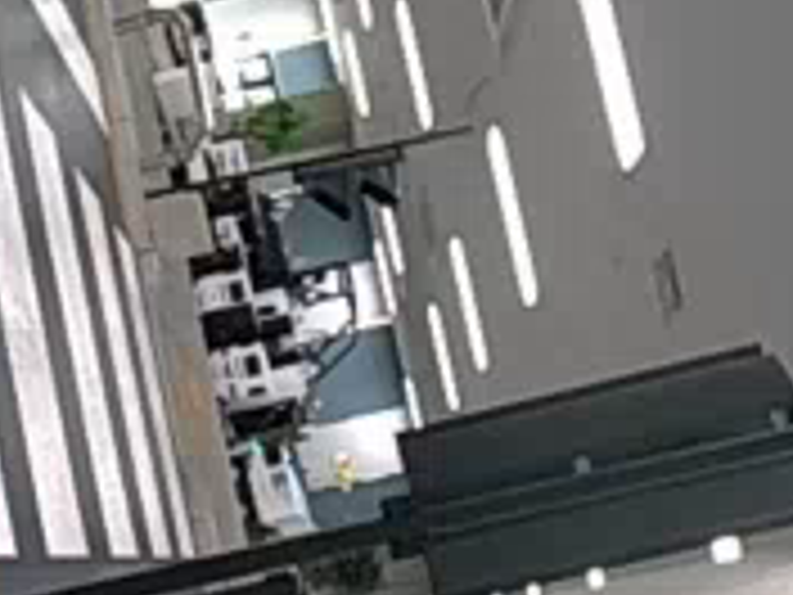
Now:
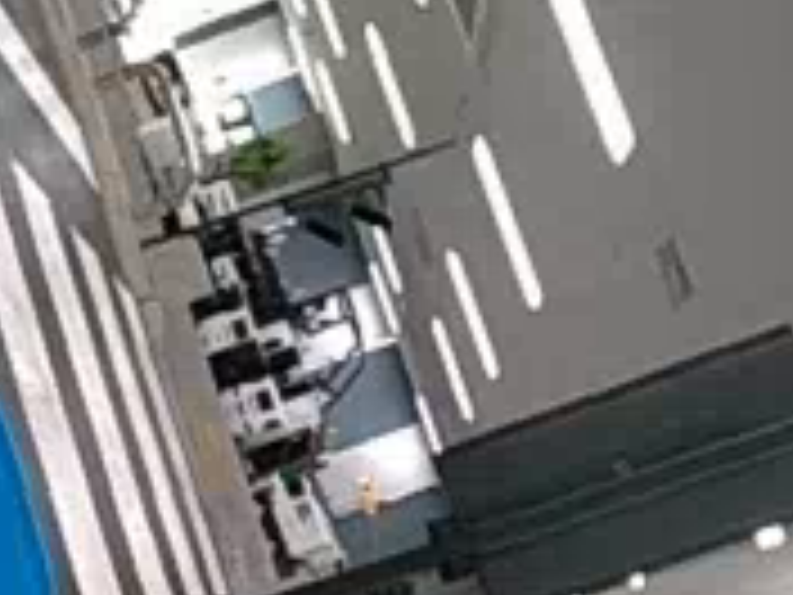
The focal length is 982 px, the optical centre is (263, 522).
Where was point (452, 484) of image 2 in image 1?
[414, 465]
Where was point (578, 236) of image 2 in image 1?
[580, 237]
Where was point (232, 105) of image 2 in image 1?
[253, 64]
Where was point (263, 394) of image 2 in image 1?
[252, 359]
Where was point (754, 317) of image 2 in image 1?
[733, 336]
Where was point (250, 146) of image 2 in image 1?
[268, 108]
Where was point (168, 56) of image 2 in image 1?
[195, 6]
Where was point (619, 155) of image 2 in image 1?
[628, 162]
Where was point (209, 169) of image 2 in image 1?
[224, 126]
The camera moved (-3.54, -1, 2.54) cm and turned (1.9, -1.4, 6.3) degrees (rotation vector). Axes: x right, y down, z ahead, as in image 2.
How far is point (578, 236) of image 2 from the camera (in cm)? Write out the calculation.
Match in image 1: (580, 237)
Lens distortion: small
Without the rotation = (580, 237) rotated by (-1.9, 1.4, -6.3) degrees = (572, 236)
Shift in x = 572 − 578 = -6 px, too small to triangulate
Depth ≈ 560.6 cm
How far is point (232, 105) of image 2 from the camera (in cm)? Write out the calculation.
Match in image 1: (253, 64)
Lens distortion: small
Without the rotation = (253, 64) rotated by (-1.9, 1.4, -6.3) degrees = (229, 106)
Shift in x = 229 − 232 = -3 px, too small to triangulate
Depth ≈ 903.3 cm
